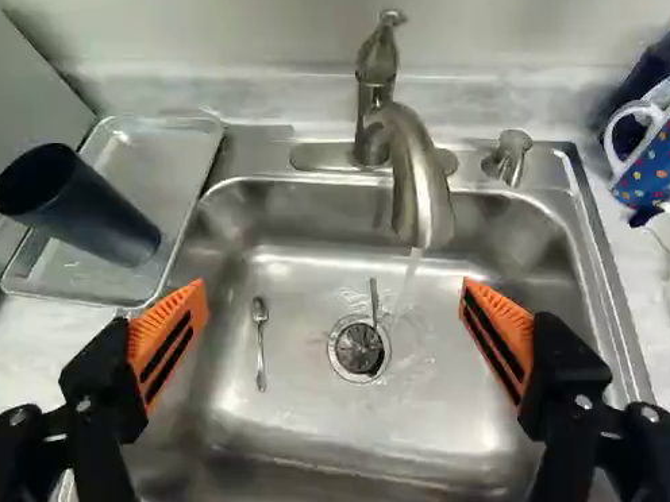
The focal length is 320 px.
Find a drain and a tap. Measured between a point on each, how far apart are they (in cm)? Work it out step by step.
Drain: at (358, 347), depth: about 57.6 cm
Tap: at (504, 162), depth: about 46.5 cm
Offset in the image plane: about 37.2 cm
Depth offset = 57.6 - 46.5 = 11.1 cm
Distance = sqrt(offset in the image plane^2 + depth offset^2) = sqrt(37.2^2 + 11.1^2) = 38.8 cm
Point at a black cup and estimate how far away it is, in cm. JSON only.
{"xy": [69, 186], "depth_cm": 31.1}
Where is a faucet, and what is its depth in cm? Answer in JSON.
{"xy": [391, 131], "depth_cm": 28.4}
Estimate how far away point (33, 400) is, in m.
0.383
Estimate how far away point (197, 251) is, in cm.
51.0
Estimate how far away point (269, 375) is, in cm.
56.2
